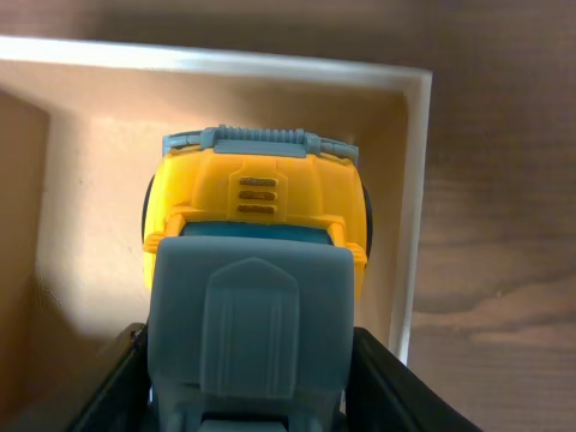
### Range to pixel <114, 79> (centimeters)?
14.7cm

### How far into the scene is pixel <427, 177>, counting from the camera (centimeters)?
23.2cm

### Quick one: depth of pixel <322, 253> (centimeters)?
7.6cm

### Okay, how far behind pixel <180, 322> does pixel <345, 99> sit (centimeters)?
7.8cm

